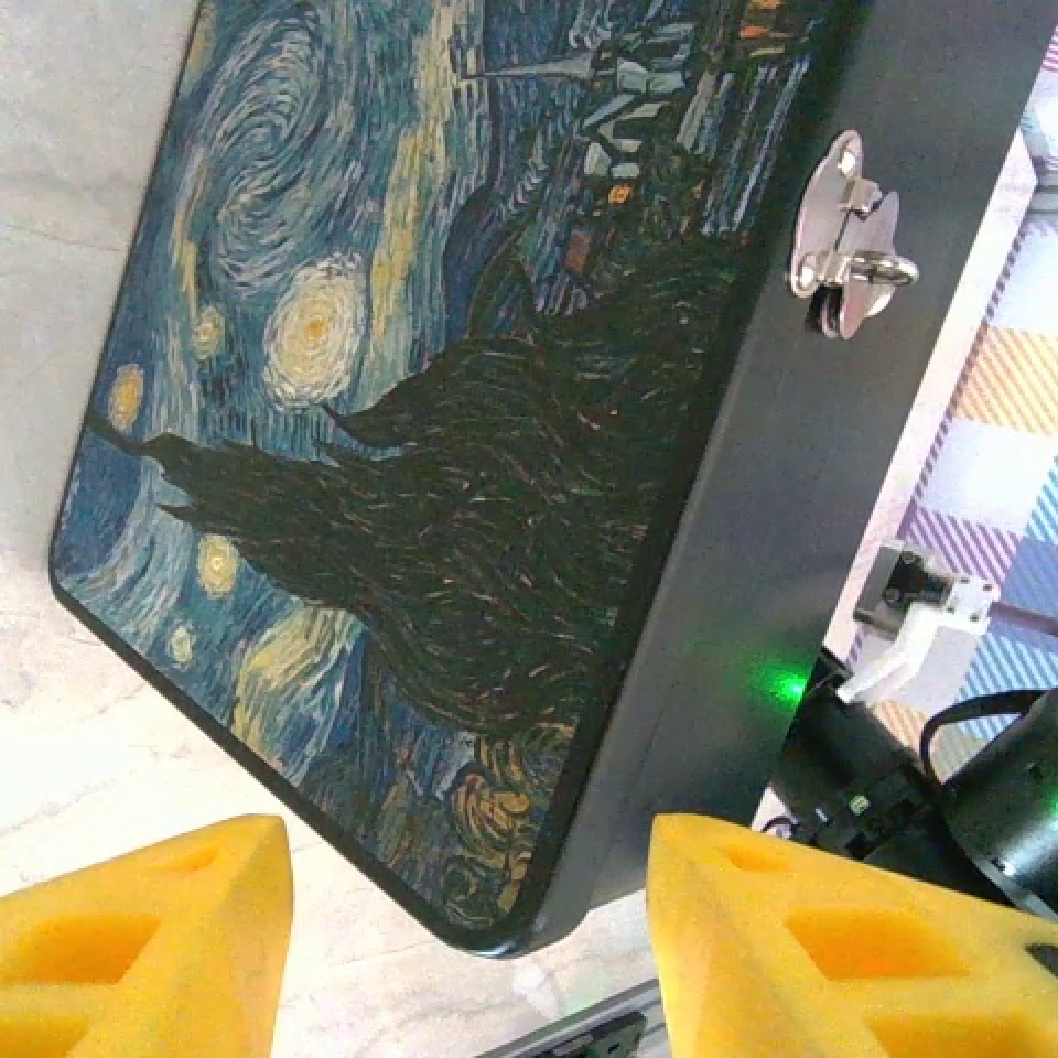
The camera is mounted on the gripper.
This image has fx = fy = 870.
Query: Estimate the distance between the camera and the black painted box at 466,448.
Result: 144 mm
